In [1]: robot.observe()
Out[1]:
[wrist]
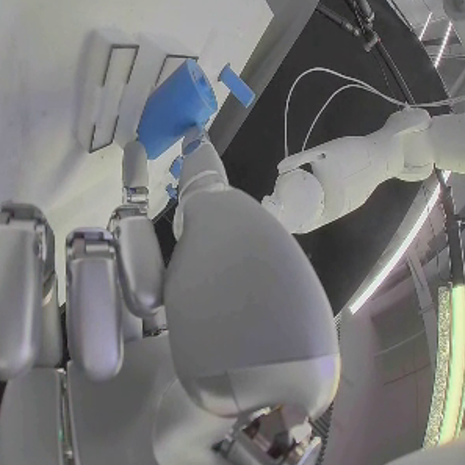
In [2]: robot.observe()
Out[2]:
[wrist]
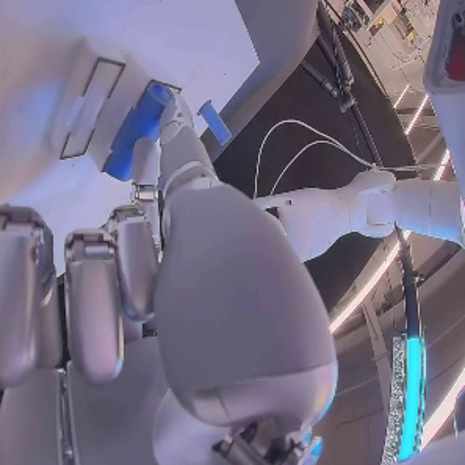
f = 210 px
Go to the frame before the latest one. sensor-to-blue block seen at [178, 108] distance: 11.3 centimeters
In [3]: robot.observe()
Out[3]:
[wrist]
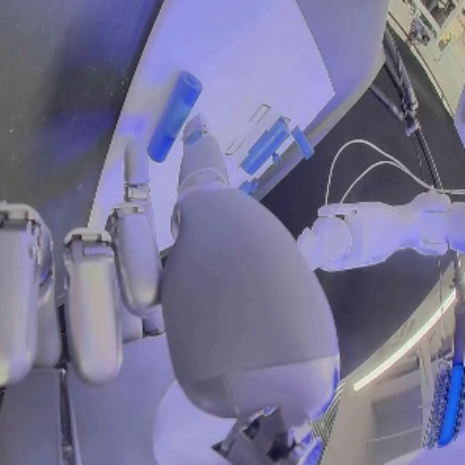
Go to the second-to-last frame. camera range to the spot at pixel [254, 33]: 19.9 centimeters
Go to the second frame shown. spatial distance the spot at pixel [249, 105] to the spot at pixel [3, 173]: 51.4 centimeters
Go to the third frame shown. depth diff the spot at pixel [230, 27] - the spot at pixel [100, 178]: -2.8 centimeters
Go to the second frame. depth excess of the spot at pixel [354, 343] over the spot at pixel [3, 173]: 261.0 centimeters
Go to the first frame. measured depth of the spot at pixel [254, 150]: 79.3 centimeters
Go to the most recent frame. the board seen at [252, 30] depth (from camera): 11.0 centimeters
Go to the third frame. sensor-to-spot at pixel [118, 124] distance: 10.1 centimeters
